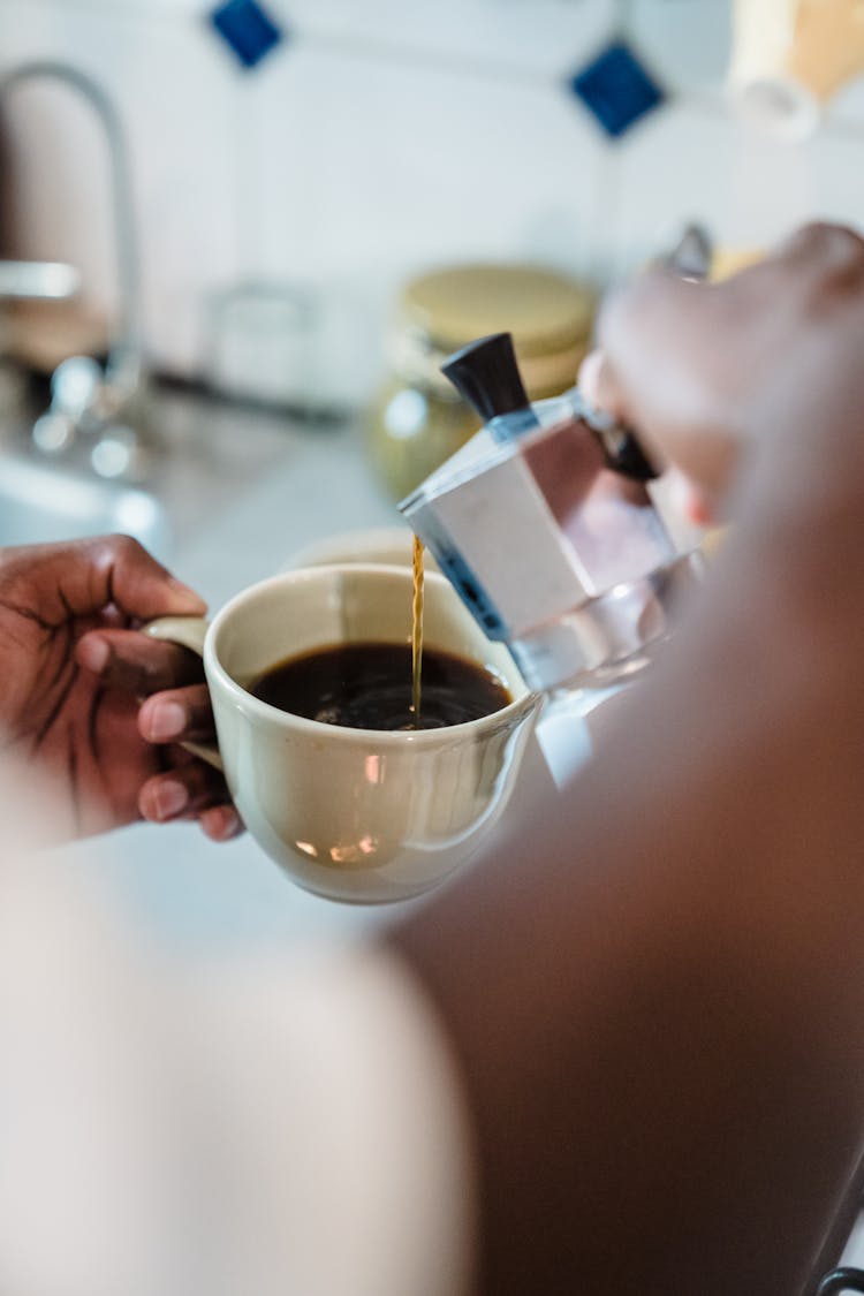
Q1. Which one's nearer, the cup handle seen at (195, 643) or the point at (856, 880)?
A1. the point at (856, 880)

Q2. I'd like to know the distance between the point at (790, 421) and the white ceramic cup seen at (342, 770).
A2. 15.2 centimetres

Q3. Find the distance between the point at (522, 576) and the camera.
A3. 52.1 centimetres

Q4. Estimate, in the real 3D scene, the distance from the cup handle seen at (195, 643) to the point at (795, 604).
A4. 21.0 centimetres

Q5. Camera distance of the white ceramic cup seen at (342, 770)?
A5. 55.5 centimetres

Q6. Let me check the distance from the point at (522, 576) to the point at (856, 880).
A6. 11.4 centimetres

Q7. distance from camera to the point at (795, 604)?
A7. 48.8 centimetres

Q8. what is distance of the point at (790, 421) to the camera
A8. 48.9 centimetres

